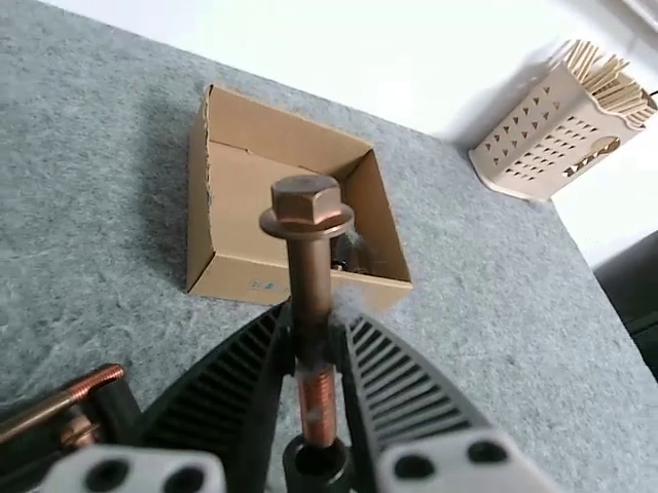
Q1. Depth estimate for the copper bolt at 305,220, please. Answer in m. Number only.
A1. 0.10

Q2. How much farther from the camera is the spot at pixel 72,104 than the spot at pixel 153,285 in m? Number only.
A2. 0.05

Q3. From this vantage point, how far off is the spot at pixel 508,316 in m? Number only.
A3. 0.48

Q4. Between the spot at pixel 5,362 and the copper bolt at 305,220, how far is it in m? Number only.
A4. 0.20

Q5. Looking at this photo, what's the depth of the spot at pixel 397,171 in m? Number only.
A5. 0.53

Q6. What's the spatial distance between the spot at pixel 397,171 and the spot at pixel 157,66 in m? Number only.
A6. 0.27

